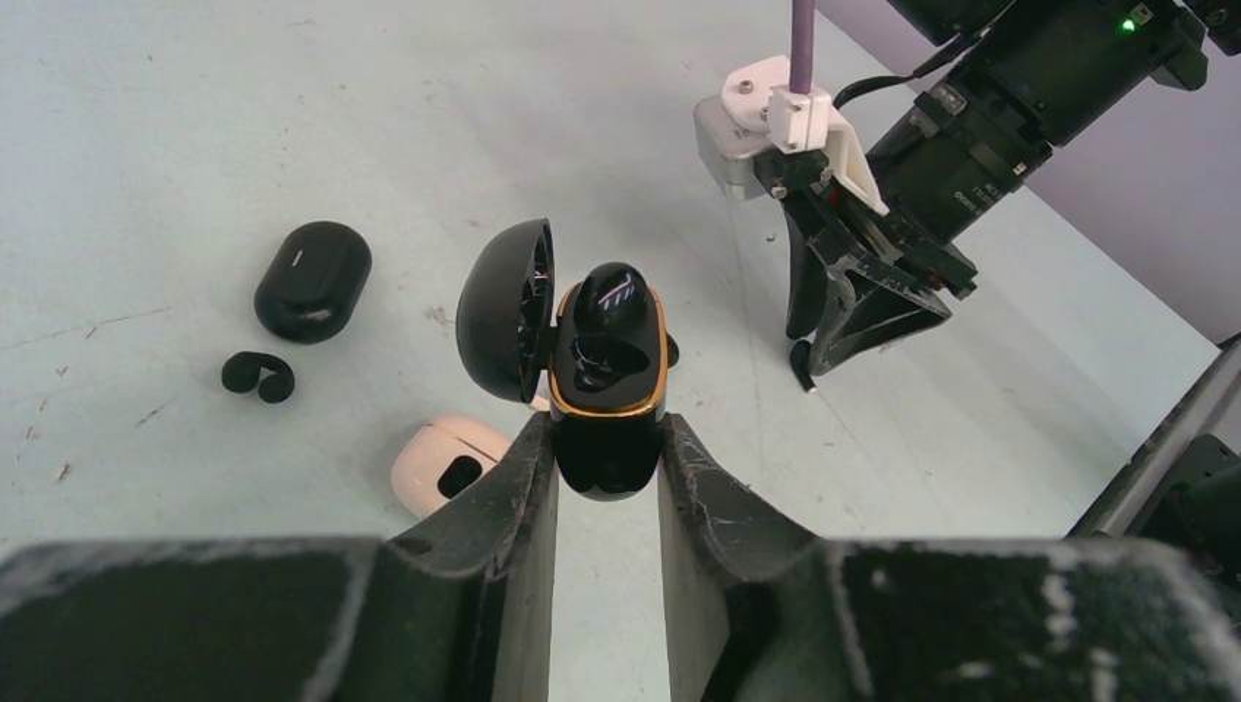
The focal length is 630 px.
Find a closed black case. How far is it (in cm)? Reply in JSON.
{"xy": [310, 277], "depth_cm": 27.4}
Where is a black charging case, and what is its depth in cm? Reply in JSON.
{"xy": [608, 388], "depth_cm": 11.7}
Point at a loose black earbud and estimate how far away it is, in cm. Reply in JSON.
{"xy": [258, 376], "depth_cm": 25.8}
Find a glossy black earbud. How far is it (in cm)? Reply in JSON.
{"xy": [609, 297], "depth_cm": 13.2}
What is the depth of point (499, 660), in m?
0.062
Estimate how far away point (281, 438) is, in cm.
25.2
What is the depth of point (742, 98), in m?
0.246
